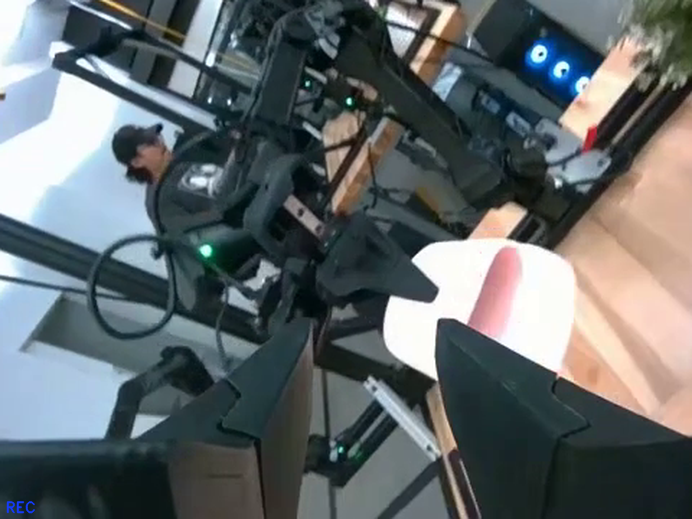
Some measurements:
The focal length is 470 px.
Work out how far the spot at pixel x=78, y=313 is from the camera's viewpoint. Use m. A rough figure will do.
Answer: 4.1
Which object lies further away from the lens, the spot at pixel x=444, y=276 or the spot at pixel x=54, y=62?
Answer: spot at pixel x=54, y=62
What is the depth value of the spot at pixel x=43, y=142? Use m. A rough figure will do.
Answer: 3.7
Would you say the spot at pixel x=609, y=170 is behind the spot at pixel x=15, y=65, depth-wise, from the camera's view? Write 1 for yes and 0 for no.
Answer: 0
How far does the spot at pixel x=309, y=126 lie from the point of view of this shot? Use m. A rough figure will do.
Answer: 2.7
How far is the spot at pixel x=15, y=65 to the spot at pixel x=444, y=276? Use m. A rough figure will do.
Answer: 4.7
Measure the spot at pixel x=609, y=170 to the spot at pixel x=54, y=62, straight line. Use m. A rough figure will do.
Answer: 1.7
